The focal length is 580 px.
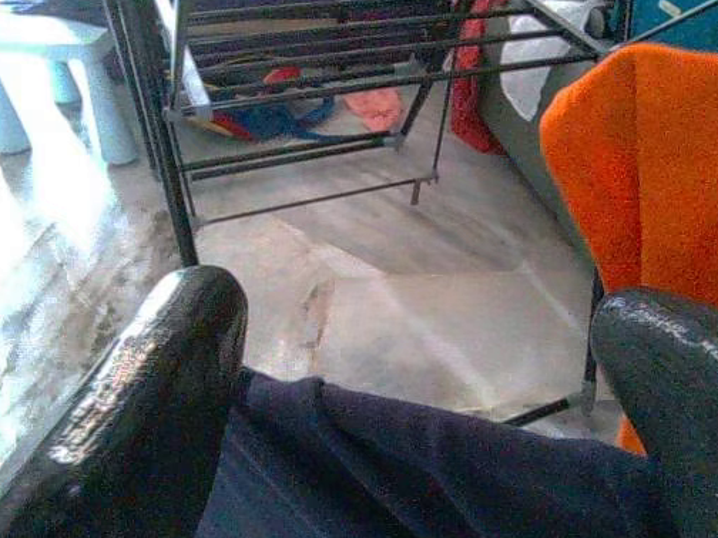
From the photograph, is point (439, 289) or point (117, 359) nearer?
point (117, 359)

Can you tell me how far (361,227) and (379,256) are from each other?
0.087 m

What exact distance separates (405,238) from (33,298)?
2.211 feet

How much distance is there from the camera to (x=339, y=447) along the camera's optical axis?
147 mm

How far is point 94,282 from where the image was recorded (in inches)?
41.56

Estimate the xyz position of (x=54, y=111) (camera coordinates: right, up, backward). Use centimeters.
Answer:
(-72.5, 37.7, -141.8)

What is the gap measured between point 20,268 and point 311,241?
52.4 centimetres

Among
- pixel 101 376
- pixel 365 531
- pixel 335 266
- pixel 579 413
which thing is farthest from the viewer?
pixel 335 266

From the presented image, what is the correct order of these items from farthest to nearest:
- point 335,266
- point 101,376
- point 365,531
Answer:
point 335,266 > point 365,531 > point 101,376

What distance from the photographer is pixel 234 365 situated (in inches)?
3.77

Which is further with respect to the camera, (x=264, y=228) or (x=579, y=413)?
(x=264, y=228)

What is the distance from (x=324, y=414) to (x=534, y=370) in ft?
2.845

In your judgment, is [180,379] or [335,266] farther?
[335,266]

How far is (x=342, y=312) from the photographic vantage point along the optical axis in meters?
1.020

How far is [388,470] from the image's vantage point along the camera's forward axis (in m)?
0.141

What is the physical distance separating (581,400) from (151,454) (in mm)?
928

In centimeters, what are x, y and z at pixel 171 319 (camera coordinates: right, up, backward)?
(-2.5, -0.7, -7.8)

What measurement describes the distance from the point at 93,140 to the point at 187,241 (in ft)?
2.887

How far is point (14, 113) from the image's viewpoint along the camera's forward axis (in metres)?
1.262

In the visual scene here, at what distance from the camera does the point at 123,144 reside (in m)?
1.264

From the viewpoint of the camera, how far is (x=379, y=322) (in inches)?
39.77

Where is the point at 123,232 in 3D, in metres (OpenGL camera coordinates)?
(-0.455, 0.071, -1.146)

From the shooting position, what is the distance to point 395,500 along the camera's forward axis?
0.455 ft
